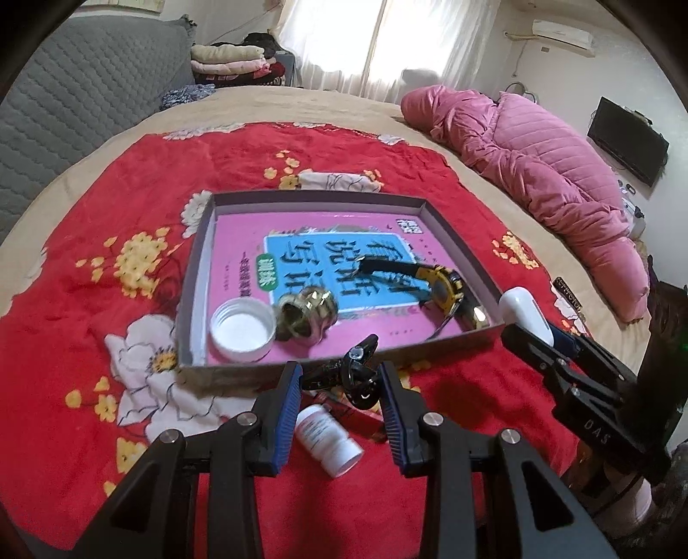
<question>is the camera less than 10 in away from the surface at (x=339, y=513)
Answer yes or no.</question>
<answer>yes</answer>
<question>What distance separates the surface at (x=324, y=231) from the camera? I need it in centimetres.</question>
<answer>The surface at (x=324, y=231) sits about 30.6 cm away.</answer>
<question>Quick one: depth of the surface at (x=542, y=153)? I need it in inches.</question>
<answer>Depth: 24.3 in.</answer>
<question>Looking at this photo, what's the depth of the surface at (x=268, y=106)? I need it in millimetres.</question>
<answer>I'd estimate 788 mm.</answer>
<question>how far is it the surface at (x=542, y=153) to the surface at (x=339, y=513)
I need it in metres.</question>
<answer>They're about 1.081 m apart.</answer>
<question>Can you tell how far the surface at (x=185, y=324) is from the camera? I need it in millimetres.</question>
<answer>I'd say 169 mm.</answer>
